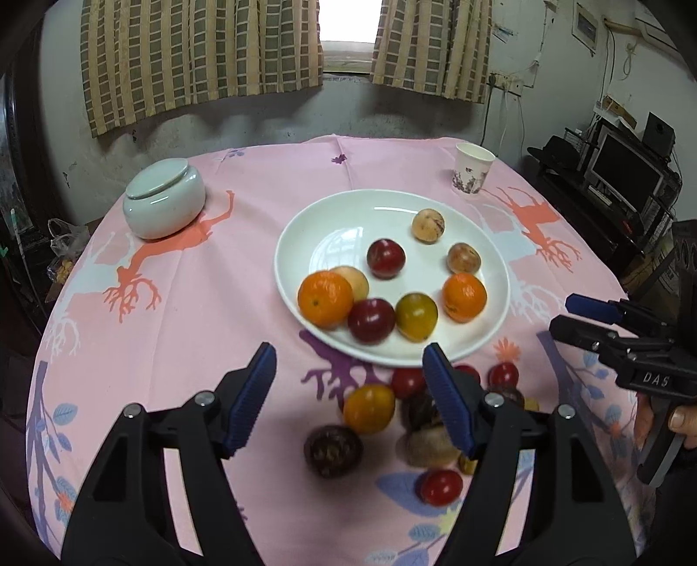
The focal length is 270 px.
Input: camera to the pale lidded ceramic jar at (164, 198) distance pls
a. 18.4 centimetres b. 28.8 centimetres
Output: b
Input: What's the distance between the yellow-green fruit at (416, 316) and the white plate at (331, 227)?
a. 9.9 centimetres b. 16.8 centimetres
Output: b
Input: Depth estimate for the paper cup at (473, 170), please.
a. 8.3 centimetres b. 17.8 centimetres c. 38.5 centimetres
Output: c
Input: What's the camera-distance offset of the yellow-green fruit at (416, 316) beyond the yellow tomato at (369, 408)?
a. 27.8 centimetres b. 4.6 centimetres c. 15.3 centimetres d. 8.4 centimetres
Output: b
